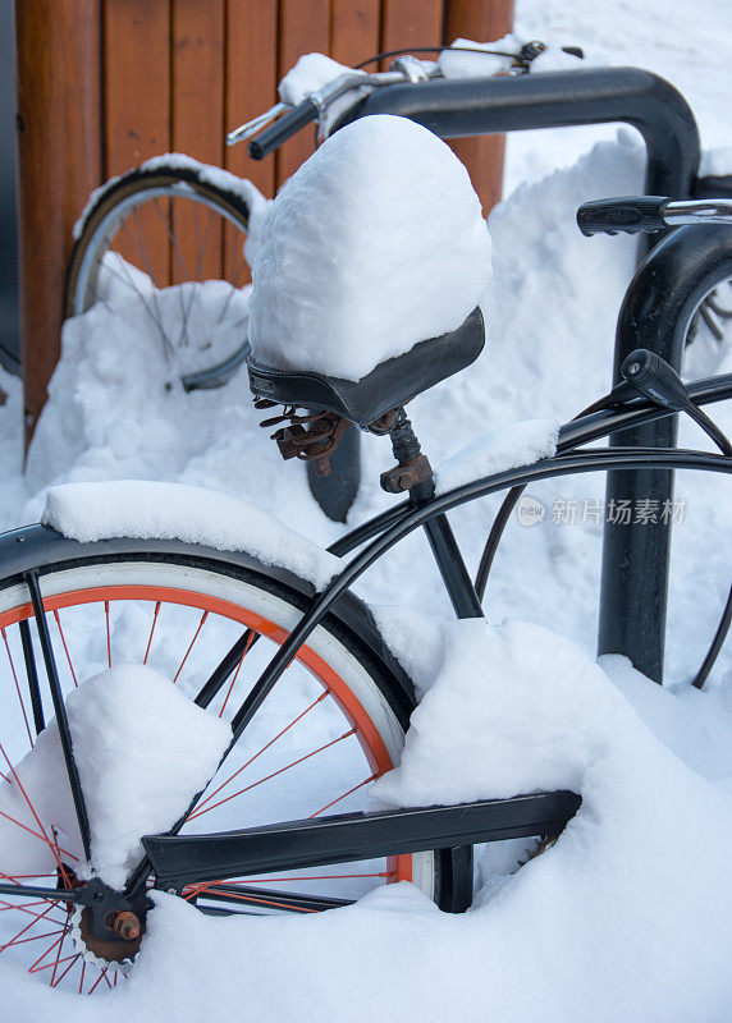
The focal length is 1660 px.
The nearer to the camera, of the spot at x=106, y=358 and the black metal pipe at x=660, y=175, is the black metal pipe at x=660, y=175.
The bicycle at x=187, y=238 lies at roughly 319 centimeters from the camera.
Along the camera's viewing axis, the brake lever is 212 centimeters out.
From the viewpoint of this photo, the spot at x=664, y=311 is 185 centimeters away.
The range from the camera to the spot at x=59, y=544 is 148 centimeters.
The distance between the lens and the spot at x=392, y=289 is 146 centimeters.
